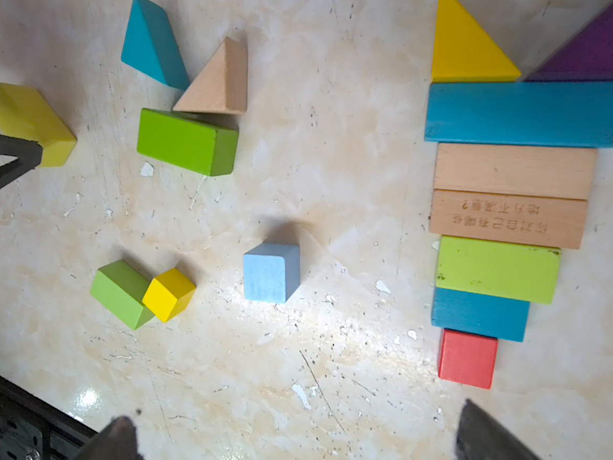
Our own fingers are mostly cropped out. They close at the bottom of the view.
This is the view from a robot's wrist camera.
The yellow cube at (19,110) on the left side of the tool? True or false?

true

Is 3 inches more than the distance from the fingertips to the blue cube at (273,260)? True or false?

false

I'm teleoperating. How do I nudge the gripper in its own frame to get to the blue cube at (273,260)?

left by 0.7 inches, down by 1.2 inches and forward by 5.4 inches

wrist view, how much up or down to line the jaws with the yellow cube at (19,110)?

up by 1.7 inches

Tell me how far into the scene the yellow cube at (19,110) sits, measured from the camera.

11.0 inches

